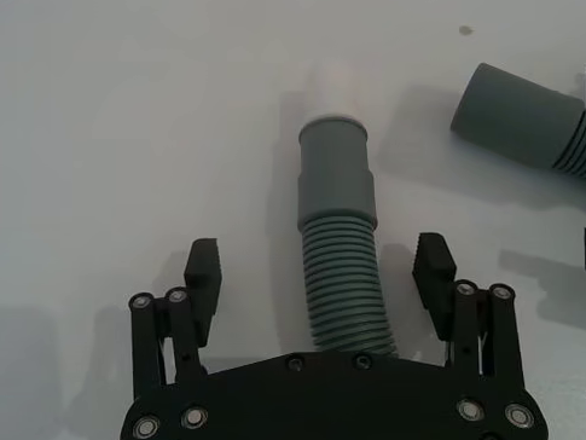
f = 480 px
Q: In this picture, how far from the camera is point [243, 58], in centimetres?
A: The depth is 18.7 cm.
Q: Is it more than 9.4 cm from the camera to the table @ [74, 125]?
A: yes
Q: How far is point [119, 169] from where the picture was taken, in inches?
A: About 6.7 in.
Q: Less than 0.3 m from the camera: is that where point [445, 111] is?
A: yes
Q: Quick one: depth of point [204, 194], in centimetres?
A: About 16.5 cm.
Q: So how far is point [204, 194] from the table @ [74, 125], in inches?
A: Straight line: 2.3 in.
